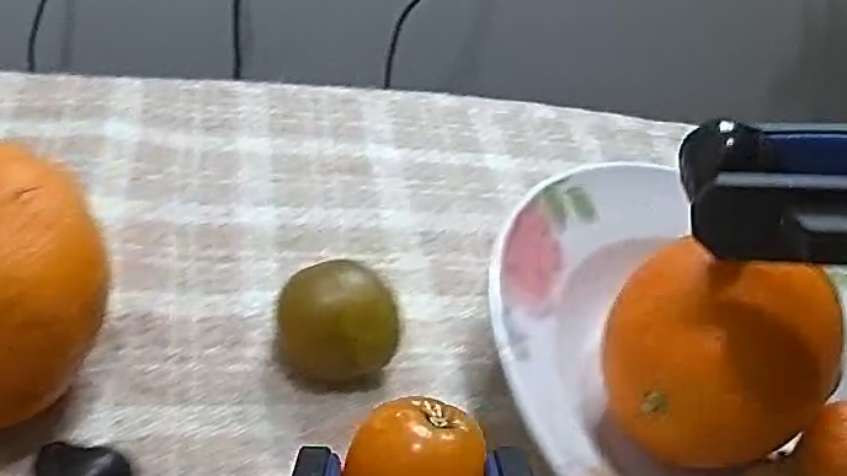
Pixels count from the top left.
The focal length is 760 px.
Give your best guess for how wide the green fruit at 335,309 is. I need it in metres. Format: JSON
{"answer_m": 0.032}
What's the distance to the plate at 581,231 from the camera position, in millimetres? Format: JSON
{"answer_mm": 241}
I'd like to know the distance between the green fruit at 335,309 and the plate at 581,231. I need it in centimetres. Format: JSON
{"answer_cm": 9.3}
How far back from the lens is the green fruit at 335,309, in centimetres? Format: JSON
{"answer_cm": 18.9}
